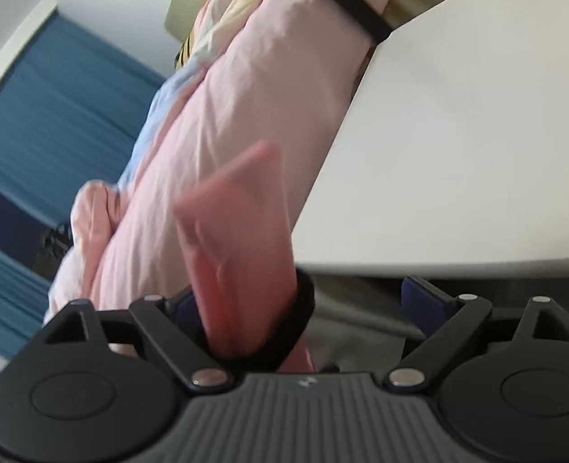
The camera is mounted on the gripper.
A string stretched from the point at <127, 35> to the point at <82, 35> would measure 0.782 meters.
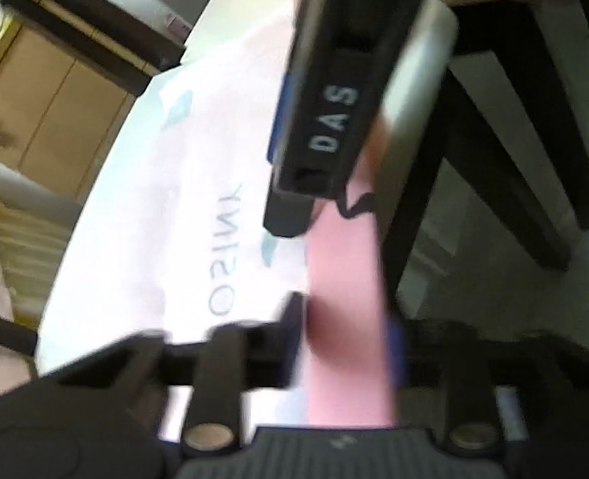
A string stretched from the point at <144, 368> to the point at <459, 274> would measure 0.673 meters.
